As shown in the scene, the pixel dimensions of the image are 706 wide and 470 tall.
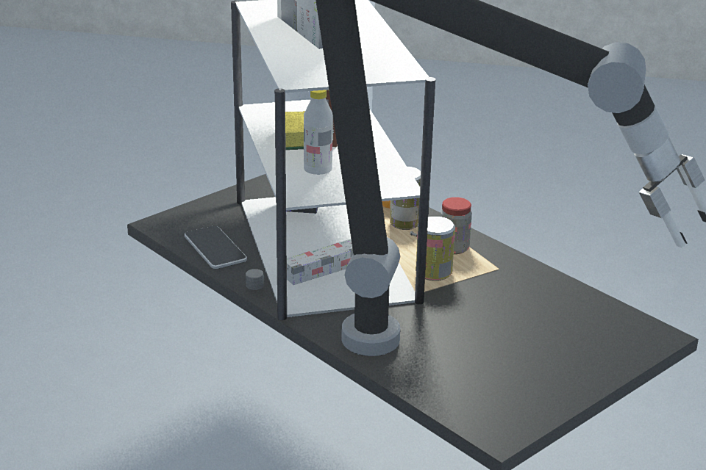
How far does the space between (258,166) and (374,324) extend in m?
2.497

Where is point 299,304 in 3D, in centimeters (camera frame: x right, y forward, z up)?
(-10.2, 238.6, -13.3)

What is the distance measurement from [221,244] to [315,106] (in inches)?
16.77

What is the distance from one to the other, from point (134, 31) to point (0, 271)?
218.6cm

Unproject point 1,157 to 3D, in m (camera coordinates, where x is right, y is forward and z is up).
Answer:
(-1.319, 4.698, 0.291)

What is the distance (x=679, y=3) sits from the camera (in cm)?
536.5

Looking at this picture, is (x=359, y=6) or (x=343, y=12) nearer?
(x=343, y=12)

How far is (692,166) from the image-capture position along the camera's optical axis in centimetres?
198.1

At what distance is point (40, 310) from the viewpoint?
12.361ft

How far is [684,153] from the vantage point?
4.841 metres

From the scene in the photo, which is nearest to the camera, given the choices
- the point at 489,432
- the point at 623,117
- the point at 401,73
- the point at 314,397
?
the point at 623,117

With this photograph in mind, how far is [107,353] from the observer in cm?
357.2

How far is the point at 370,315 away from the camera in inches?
87.76

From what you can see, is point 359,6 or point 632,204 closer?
point 359,6

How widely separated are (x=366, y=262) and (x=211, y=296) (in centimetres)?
175.9

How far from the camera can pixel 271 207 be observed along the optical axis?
2.734 m

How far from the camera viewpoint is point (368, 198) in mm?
2124

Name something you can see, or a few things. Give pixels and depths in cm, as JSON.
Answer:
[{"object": "can", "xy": [439, 248], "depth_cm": 244.2}, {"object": "phone", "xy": [215, 247], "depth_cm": 257.3}]
